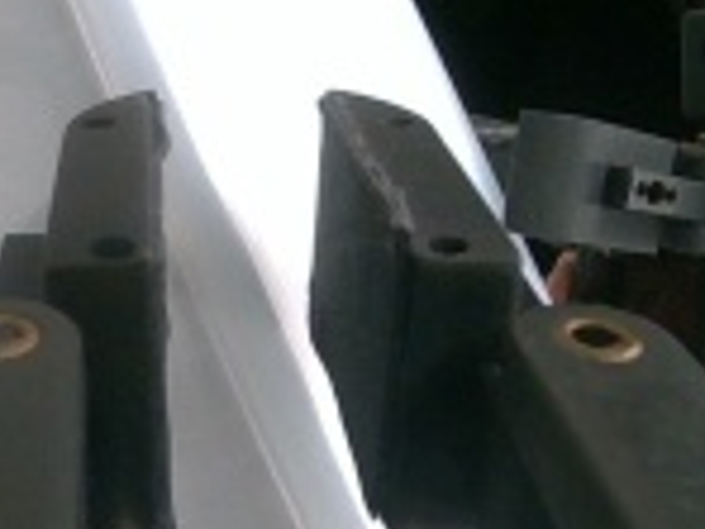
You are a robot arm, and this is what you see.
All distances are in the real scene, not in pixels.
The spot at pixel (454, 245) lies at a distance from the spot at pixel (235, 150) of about 0.04 m.
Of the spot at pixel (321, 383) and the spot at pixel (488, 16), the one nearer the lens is the spot at pixel (321, 383).
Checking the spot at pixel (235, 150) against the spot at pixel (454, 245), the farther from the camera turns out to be the spot at pixel (235, 150).
